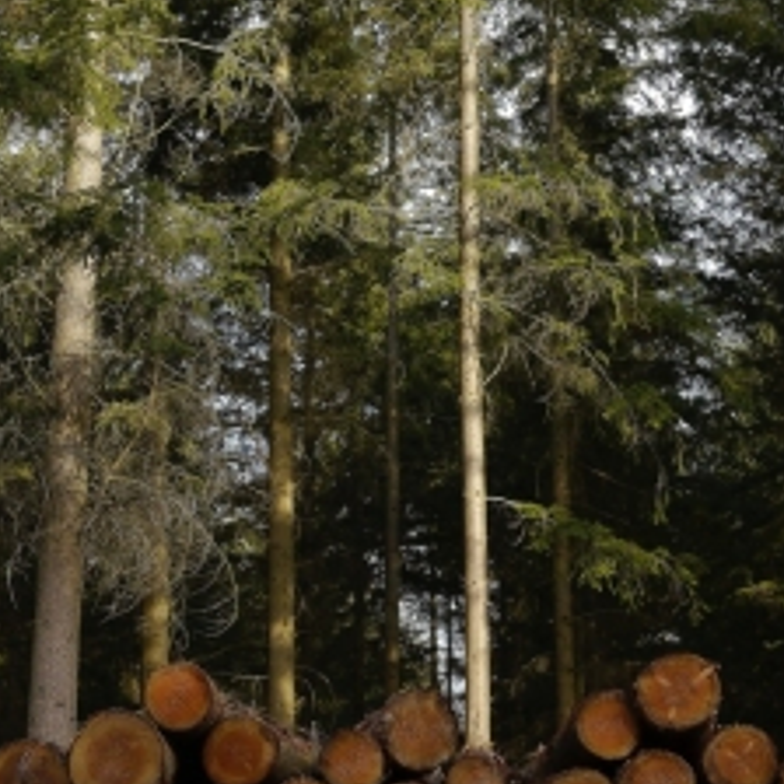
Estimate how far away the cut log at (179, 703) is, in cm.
616.8
